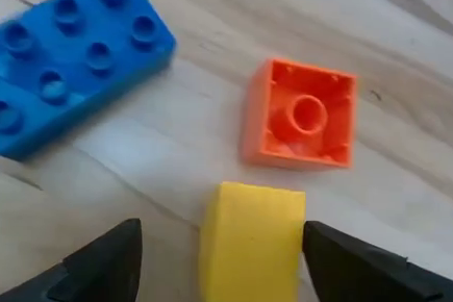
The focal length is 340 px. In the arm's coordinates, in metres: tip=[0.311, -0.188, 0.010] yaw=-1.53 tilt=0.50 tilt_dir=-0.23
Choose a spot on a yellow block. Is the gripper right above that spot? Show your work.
Yellow block: at (252, 245)
Going straight down, the gripper lands at: (229, 233)
Error right in the image ≈ 0.007 m
Error up in the image ≈ -0.004 m
Image right, in the arm's axes = (cos(yaw), sin(yaw)) = (cos(-1.53), sin(-1.53)) = (0.041, -0.999)
Image up, in the arm's axes = (-sin(yaw), cos(yaw)) = (0.999, 0.041)
Move = error right * image right + error up * image up = 0.007 * (0.041, -0.999) + (-0.004) * (0.999, 0.041) = (-0.004, -0.007) m
Goal = tip + move = (0.311, -0.188) + (-0.004, -0.007) = (0.307, -0.195) m
Distance to move = sqrt((-0.004)^2 + (-0.007)^2) = 0.008 m
Lined up (within 0.02 m)? 0.008 < 0.02, so yes
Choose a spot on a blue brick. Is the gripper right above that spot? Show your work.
Blue brick: at (54, 64)
Going straight down, the gripper lands at: (229, 233)
Error right in the image ≈ -0.054 m
Error up in the image ≈ 0.049 m
Image right, in the arm's axes = (cos(yaw), sin(yaw)) = (cos(-1.53), sin(-1.53)) = (0.041, -0.999)
Image up, in the arm's axes = (-sin(yaw), cos(yaw)) = (0.999, 0.041)
Move = error right * image right + error up * image up = -0.054 * (0.041, -0.999) + 0.049 * (0.999, 0.041) = (0.047, 0.056) m
Goal = tip + move = (0.311, -0.188) + (0.047, 0.056) = (0.358, -0.132) m
Distance to move = sqrt(0.047^2 + 0.056^2) = 0.073 m
Lined up (within 0.02 m)? 0.073 >= 0.02, so no
